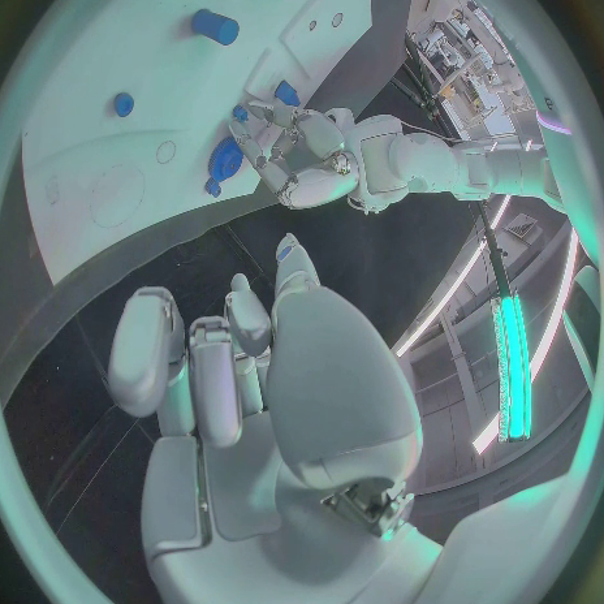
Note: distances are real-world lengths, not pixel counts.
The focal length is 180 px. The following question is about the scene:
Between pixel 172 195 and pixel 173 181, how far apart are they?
20 mm

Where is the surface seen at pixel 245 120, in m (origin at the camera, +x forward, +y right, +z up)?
(0.176, -0.072, 0.192)

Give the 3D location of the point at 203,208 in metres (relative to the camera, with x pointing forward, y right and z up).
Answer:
(0.268, -0.175, 0.135)

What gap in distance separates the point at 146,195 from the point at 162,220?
0.054 m

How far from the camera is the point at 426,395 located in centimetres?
233.6

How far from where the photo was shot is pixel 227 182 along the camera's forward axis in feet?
0.897

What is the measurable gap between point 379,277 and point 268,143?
0.852m

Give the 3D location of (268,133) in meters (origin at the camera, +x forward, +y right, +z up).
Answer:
(0.257, -0.056, 0.243)

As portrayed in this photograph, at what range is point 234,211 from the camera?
1.260ft

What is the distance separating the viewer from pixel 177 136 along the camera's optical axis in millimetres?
125

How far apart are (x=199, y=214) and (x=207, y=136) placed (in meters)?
0.134

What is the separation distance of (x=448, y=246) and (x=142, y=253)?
1.330 m

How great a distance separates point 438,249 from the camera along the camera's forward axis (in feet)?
2.814

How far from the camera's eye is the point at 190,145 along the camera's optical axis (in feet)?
0.488

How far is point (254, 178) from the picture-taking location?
0.346 meters

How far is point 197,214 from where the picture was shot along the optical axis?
0.260 metres

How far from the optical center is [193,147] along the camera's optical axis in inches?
6.10
